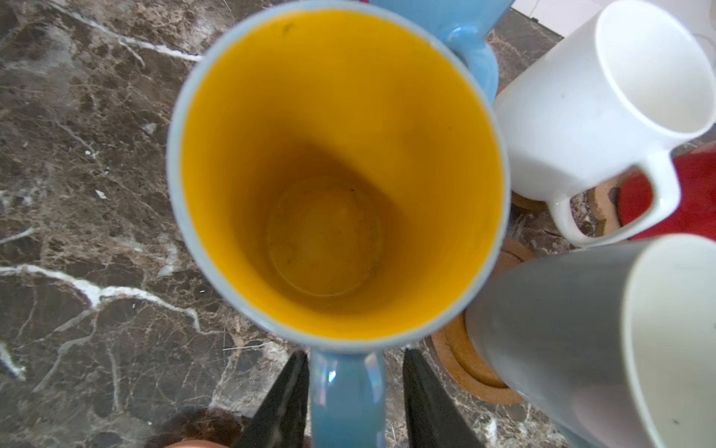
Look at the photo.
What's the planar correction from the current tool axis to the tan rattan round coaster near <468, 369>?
Right 3 inches, then down 3 inches.
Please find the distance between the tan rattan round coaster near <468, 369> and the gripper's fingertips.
5 inches.
